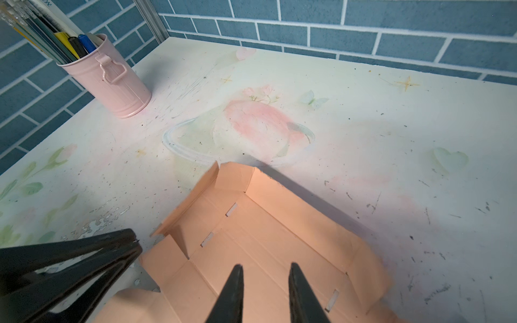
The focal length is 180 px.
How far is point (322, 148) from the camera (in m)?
0.267
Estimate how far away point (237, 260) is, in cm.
21.1
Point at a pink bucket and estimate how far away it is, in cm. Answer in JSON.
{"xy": [101, 71], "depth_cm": 32.9}
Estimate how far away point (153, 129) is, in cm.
36.6
